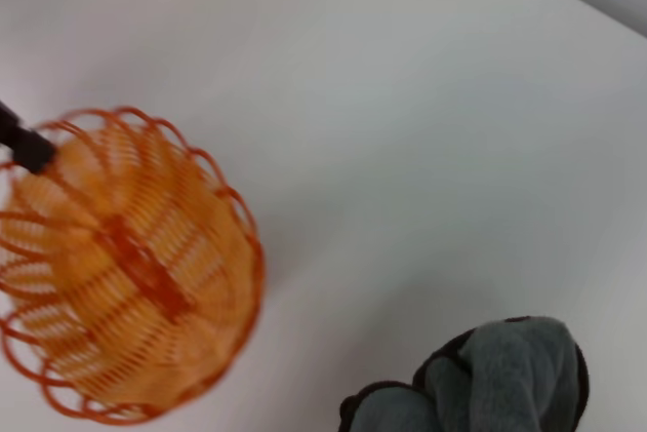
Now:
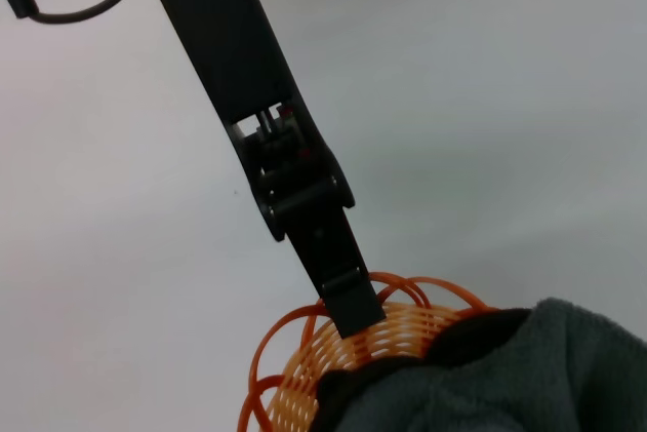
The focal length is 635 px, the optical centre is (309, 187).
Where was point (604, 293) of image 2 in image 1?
[298, 114]
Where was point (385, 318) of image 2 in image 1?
[53, 149]
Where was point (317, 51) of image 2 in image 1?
[40, 22]
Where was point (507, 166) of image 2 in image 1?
[207, 53]
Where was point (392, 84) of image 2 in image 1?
[106, 26]
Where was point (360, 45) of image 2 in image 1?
[72, 5]
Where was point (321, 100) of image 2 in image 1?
[55, 57]
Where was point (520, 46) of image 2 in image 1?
out of view
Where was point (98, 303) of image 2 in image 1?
out of view
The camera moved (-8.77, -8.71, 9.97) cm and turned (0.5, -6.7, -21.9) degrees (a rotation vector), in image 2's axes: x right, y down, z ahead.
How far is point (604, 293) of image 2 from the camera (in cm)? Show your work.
Match in image 1: (298, 114)
Lens distortion: small
Without the rotation = (298, 114) rotated by (-0.5, 6.7, 21.9) degrees = (398, 134)
Disparity in x = 398 - 604 = -206 px
Pixels from centre = 398 - 309 = 89 px
Depth = (focal length * move right - pixels from centre * move ahead) / disparity = (635 * (-8.77) - 89 * 9.97) / (-206) = (-5568.95 - 887.33) / (-206) = -6456.28 / (-206) = 31.3 cm
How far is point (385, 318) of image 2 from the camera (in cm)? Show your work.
Match in image 1: (53, 149)
Lens distortion: small
Without the rotation = (53, 149) rotated by (-0.5, 6.7, 21.9) degrees = (164, 80)
Disparity in y = 80 - 318 = -238 px
Pixels from centre = 80 - 187 = -107 px
Depth = (focal length * move down - pixels from centre * move ahead) / disparity = (635 * (-8.71) - (-107) * 9.97) / (-238) = (-5530.85 - (-1066.79)) / (-238) = -4464.06 / (-238) = 18.8 cm
